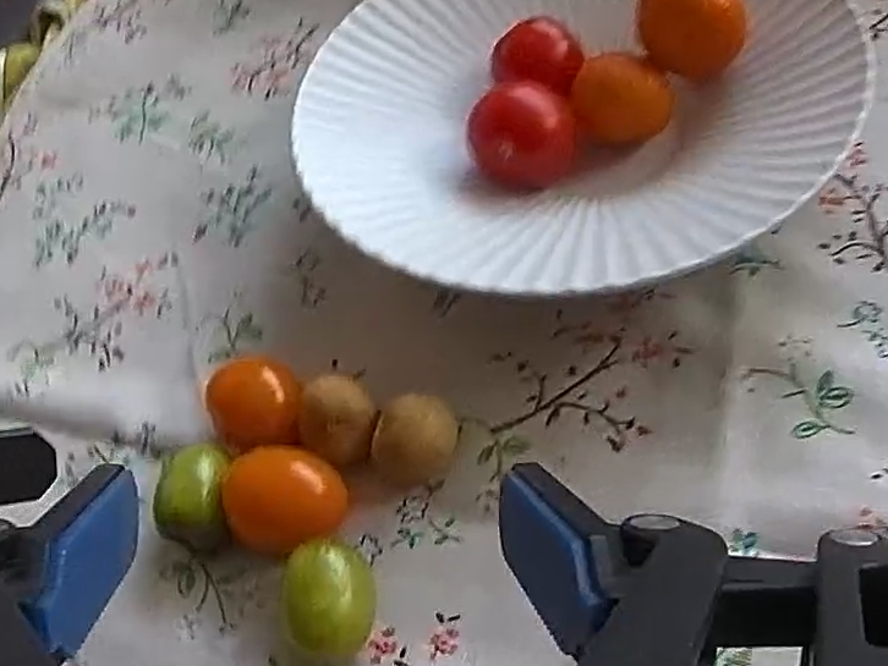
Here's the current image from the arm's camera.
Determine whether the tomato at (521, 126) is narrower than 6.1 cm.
Yes.
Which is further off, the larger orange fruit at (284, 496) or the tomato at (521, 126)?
The tomato is the more distant one.
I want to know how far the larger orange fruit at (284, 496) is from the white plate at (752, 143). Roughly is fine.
Roughly 19 cm in a straight line.
